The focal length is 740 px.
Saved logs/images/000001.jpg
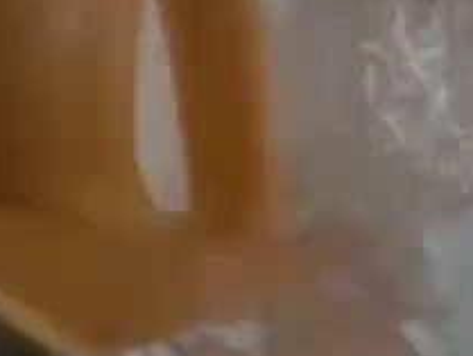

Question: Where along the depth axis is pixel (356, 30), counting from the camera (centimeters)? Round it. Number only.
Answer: 13

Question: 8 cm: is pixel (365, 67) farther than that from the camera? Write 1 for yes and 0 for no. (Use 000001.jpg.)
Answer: 1

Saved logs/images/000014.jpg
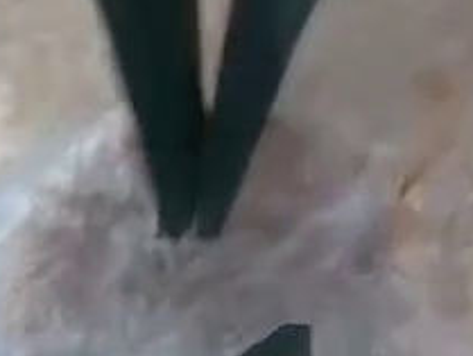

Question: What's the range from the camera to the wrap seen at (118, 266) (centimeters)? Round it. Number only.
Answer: 27

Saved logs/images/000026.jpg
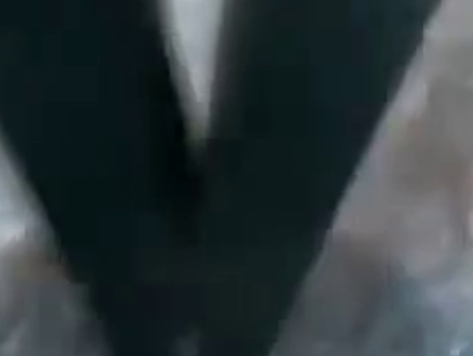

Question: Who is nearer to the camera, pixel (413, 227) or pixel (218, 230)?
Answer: pixel (218, 230)

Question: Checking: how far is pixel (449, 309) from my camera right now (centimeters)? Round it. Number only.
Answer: 15

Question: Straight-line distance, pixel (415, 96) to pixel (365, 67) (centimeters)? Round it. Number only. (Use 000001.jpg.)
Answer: 1

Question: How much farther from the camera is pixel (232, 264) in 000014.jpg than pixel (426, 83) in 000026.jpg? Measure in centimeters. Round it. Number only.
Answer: 9

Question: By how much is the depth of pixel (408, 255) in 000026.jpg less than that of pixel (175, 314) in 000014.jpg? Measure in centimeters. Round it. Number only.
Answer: 10

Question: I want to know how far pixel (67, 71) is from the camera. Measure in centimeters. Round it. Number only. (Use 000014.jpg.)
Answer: 29

